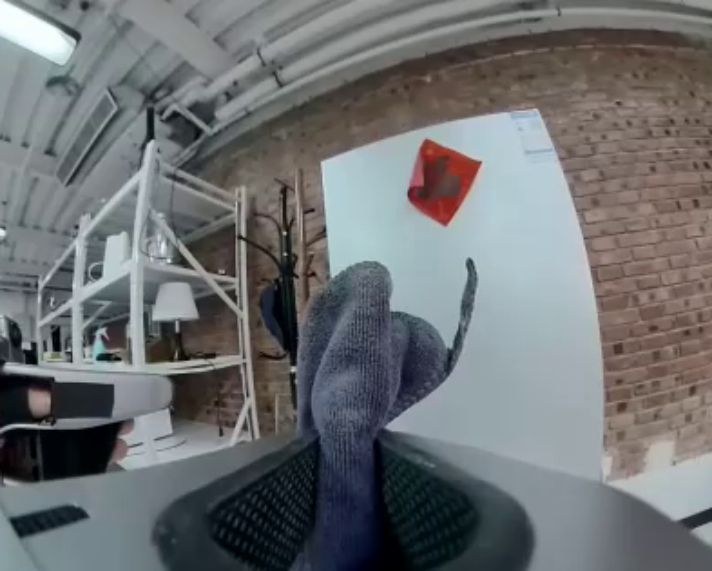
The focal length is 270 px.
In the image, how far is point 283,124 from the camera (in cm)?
157.8

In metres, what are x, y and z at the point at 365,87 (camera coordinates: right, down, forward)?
(0.055, -1.124, 1.382)

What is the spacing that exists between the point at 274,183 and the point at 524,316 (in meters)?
1.483

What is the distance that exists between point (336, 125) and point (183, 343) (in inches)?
67.82

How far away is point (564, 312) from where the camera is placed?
0.432 metres

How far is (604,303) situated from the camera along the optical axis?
33.56 inches

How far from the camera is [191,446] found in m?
1.083

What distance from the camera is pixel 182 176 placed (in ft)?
3.743

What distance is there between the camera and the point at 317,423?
0.311 ft

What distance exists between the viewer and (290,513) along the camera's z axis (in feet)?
0.247

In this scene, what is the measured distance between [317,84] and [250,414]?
1.939 meters

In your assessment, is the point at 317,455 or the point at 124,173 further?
the point at 124,173

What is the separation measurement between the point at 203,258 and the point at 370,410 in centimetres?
192.3

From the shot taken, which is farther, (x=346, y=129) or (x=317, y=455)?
(x=346, y=129)

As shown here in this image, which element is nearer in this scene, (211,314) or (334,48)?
(334,48)

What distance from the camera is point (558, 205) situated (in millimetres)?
455

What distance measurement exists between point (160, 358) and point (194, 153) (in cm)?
150.1

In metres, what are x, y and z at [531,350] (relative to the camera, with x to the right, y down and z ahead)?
(0.319, 0.116, 0.443)

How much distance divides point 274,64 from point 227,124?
0.499m

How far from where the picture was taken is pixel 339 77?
1.420m

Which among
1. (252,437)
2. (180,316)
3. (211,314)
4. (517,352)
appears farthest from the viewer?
(211,314)

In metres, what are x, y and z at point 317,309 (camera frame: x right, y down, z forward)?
(-0.016, 0.010, 0.114)

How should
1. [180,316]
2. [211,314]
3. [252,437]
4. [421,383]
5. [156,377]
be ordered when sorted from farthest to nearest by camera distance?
[211,314]
[252,437]
[180,316]
[156,377]
[421,383]
